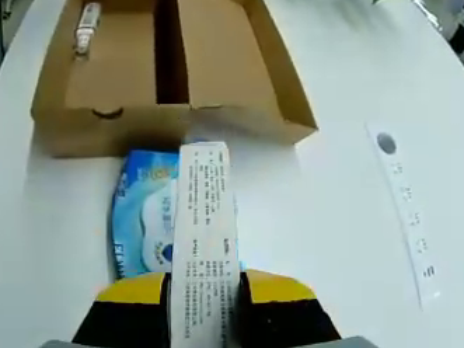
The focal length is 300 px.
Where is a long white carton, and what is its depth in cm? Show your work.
Position in the image: (205, 247)
Edges: (173, 255), (238, 254)
Size in the image = √((238 − 173)² + (255 − 254)²) = 65 px
Physical size ≈ 2.6 cm
Depth = focal length × physical size ÷ size in the image = 300 × 2.6 ÷ 65 = 12.0 cm
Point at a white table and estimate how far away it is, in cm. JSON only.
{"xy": [345, 191], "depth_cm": 34.9}
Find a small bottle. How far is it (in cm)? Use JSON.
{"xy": [87, 28], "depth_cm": 39.3}
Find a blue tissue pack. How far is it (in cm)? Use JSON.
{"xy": [149, 226], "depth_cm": 25.1}
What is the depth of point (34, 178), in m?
0.295
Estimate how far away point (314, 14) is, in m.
0.569
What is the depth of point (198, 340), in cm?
8.6
